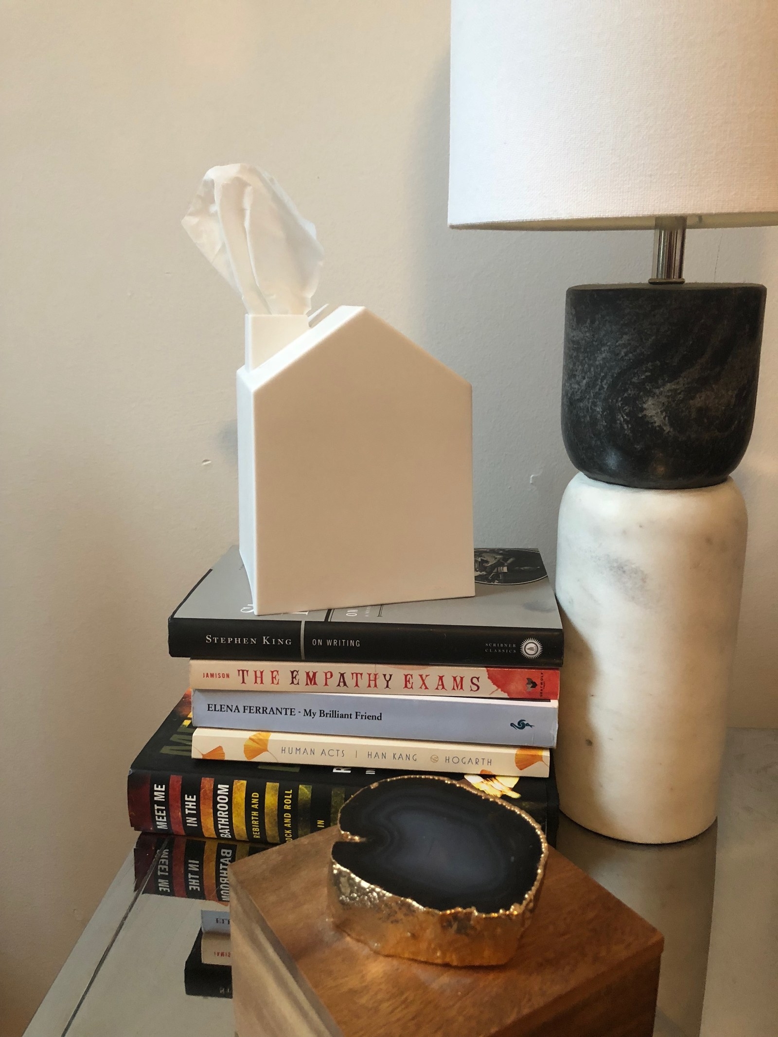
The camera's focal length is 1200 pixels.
How much farther into the scene does the spot at pixel <86, 254> lie than the stack of books near <352, 703>? Measure in inches. No need to be exact. Answer in JSON.
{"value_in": 6}
how far the spot at pixel <132, 323> from the human acts book near <369, 752>
Measure in inches. No need to be exact. Answer in JSON.
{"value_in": 14}
Find the depth of the white tissue box cover near <354, 470>. Measure in inches. No need to be exact. Answer in JSON.
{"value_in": 27}
The agate slice coaster near <436, 872> or the black hardcover book near <254, 798>: which one is nearer the camera? Answer in JSON.
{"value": "agate slice coaster"}
The human acts book near <369, 752> is it farther from camera than the spot at pixel <91, 594>? Answer in JSON.
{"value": false}
